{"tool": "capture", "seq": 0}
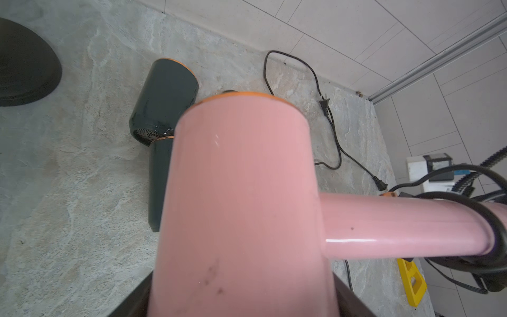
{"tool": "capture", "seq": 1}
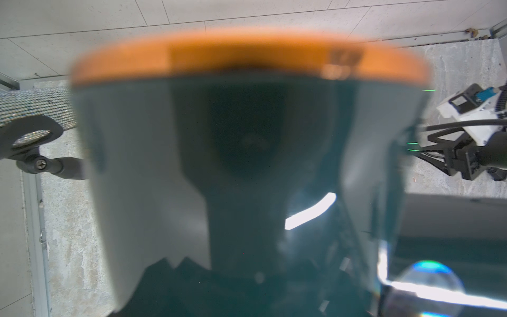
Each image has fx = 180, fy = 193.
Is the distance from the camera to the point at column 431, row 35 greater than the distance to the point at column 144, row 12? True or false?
true

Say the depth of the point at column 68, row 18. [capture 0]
The picture puts the point at column 68, row 18 at a depth of 268 mm.

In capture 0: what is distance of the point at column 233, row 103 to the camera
The point at column 233, row 103 is at a depth of 75 mm.

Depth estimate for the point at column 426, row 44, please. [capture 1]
The camera is separated from the point at column 426, row 44 by 447 mm.

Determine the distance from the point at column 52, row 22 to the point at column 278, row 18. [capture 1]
Measured in 3D, the distance from the point at column 52, row 22 to the point at column 278, row 18 is 371 mm.

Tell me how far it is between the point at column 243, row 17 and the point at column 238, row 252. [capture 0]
A straight line from the point at column 243, row 17 to the point at column 238, row 252 would be 496 mm long.

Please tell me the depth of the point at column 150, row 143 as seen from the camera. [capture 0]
From the lens, the point at column 150, row 143 is about 244 mm away.

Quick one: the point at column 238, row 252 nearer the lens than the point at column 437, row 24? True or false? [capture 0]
true

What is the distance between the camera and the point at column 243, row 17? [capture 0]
The picture puts the point at column 243, row 17 at a depth of 410 mm.

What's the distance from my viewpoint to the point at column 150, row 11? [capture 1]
The point at column 150, row 11 is at a depth of 269 mm.

